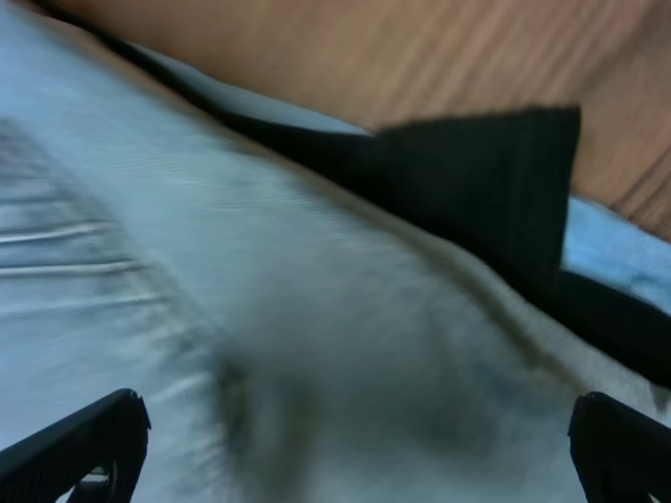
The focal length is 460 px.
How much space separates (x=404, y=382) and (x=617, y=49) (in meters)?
0.134

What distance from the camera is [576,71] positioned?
0.505ft

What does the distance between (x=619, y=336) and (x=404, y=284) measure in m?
0.078

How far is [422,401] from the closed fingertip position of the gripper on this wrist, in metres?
0.057

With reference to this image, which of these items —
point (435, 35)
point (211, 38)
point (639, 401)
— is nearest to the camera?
point (639, 401)

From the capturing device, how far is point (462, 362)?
144 mm

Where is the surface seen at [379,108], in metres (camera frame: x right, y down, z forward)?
(0.017, -0.056, 0.177)

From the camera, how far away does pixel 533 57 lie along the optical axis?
0.158 metres

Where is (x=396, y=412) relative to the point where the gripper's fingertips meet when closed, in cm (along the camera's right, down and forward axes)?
(1.5, 1.8, 5.2)

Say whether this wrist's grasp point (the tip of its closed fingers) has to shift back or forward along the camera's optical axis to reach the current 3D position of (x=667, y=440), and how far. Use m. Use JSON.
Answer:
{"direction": "back", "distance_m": 0.029}

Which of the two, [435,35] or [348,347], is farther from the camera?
[435,35]

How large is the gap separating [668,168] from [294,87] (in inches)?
5.59

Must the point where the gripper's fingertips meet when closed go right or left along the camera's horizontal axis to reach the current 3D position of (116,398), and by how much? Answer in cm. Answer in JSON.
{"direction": "left", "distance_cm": 4.6}

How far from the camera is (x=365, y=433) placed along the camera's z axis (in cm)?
14.9

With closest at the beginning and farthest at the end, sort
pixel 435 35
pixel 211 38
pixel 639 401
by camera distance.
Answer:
pixel 639 401, pixel 435 35, pixel 211 38

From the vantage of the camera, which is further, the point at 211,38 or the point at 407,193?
the point at 211,38

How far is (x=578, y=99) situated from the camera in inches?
6.06

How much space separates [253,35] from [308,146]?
58mm

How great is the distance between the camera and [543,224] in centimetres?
15.4

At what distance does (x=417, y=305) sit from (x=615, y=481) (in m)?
0.074

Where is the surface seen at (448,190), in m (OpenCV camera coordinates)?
(0.040, -0.022, 0.159)

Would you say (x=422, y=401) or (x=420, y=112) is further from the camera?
(x=420, y=112)

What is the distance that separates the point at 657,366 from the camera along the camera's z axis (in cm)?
14.6

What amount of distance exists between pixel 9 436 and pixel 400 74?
20.6 centimetres

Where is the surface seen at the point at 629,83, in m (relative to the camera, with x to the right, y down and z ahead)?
(0.101, -0.058, 0.149)

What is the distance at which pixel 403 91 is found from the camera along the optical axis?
174mm

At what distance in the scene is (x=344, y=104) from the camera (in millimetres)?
182
